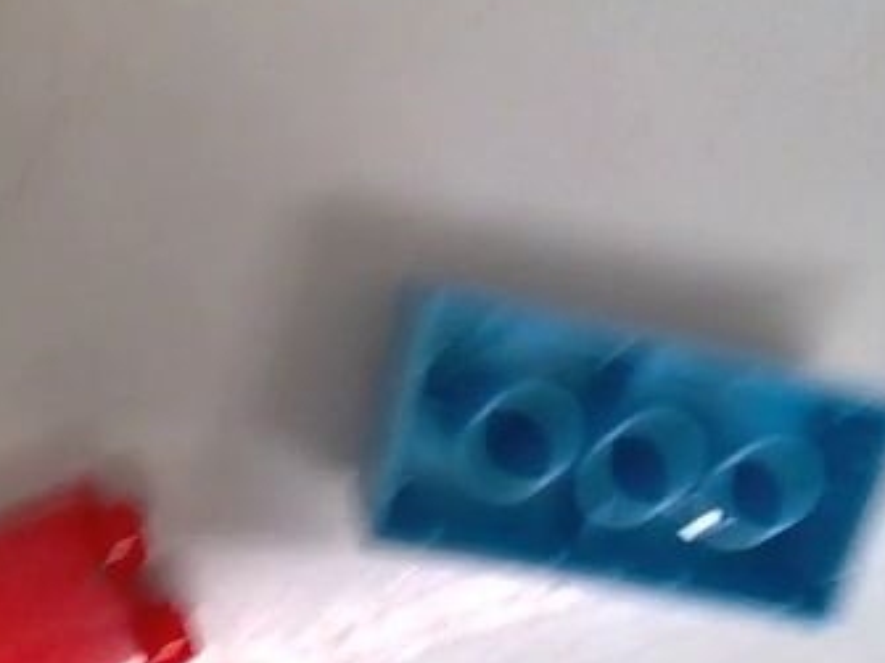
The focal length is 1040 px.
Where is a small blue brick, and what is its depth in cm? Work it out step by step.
Location: (577, 447)
Opposite edges: (612, 575), (661, 340)
Apparent size = sqrt((661 - 612)^2 + (575 - 340)^2) = 240 px
Real size ≈ 3.0 cm
Depth = focal length * real size / apparent size = 1040 * 3.0 / 240 = 13.0 cm
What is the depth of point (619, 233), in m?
0.14
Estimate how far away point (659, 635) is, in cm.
16.0
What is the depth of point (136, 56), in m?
0.13
